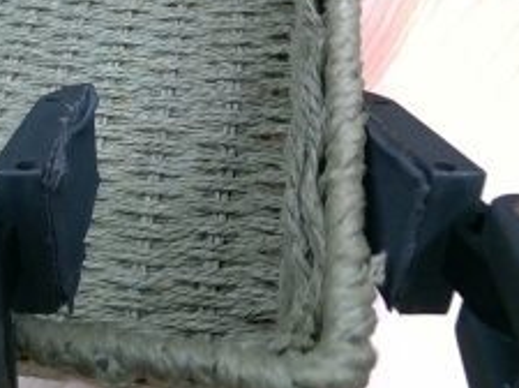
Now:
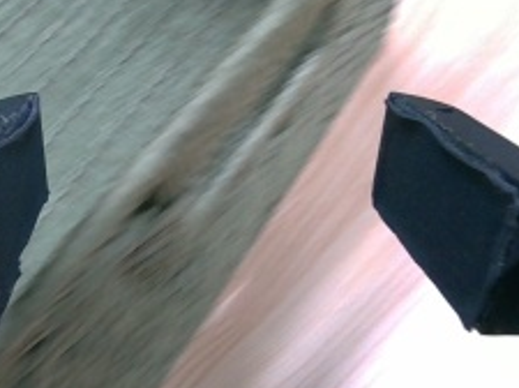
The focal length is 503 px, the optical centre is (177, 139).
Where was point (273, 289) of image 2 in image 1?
hidden
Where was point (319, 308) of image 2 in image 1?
hidden
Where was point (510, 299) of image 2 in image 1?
on the gripper
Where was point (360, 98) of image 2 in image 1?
hidden
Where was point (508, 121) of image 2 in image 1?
hidden
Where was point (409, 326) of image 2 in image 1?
hidden
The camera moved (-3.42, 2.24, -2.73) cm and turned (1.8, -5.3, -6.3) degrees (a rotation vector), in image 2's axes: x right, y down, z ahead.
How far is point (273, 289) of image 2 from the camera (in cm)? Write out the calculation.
Same point in image 1: hidden, so can't triangulate
Depth ~ 20.1 cm
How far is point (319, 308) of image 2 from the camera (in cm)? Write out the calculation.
Same point in image 1: hidden, so can't triangulate
Depth ~ 19.5 cm
